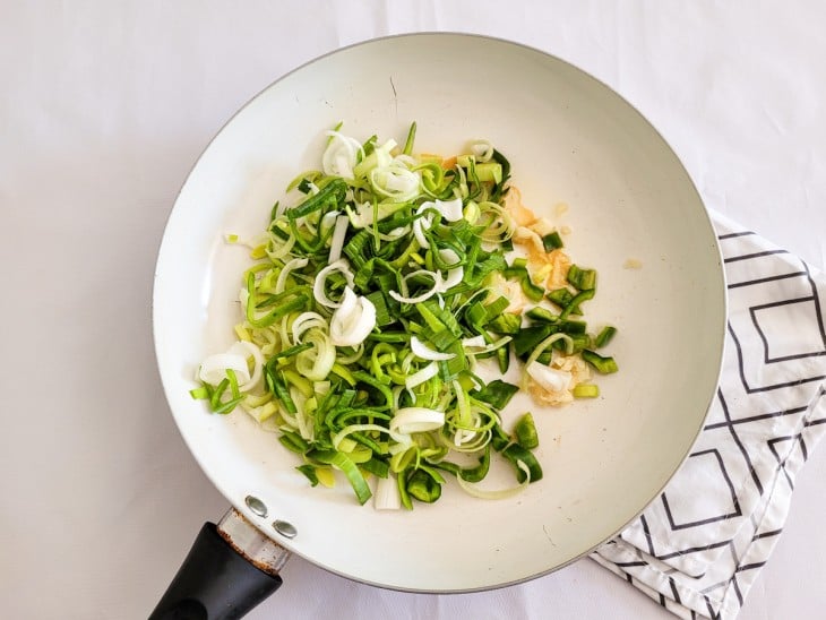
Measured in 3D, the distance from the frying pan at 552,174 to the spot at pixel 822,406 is 177 mm.
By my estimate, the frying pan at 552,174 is 559 mm from the camera.
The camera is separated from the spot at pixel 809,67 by 589 mm.
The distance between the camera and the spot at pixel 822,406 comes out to 536 mm.
